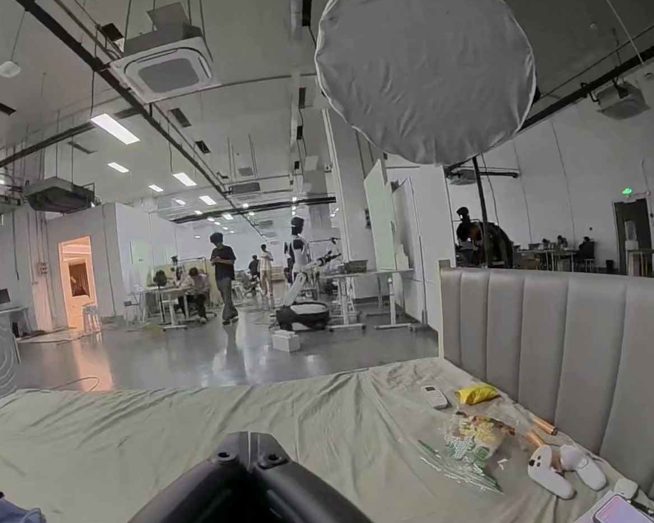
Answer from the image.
The camera is separated from the point at (50, 169) by 5.54 m.
The distance from the camera to the point at (373, 98) is 1.19 m.
The depth of the point at (101, 368) is 2.90 m.
